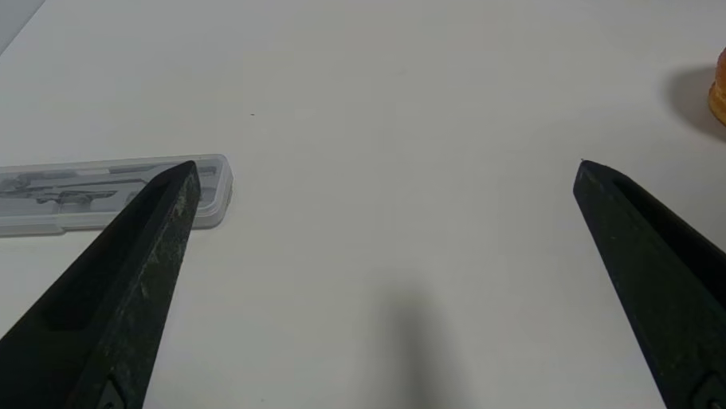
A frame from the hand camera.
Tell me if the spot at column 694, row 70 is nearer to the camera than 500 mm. yep
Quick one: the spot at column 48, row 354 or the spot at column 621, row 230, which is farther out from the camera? spot at column 621, row 230
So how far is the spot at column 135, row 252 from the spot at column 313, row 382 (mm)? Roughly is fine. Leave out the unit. 112
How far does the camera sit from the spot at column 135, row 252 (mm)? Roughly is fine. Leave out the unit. 88
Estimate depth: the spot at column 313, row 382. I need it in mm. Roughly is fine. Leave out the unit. 184
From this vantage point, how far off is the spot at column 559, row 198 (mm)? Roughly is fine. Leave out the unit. 234
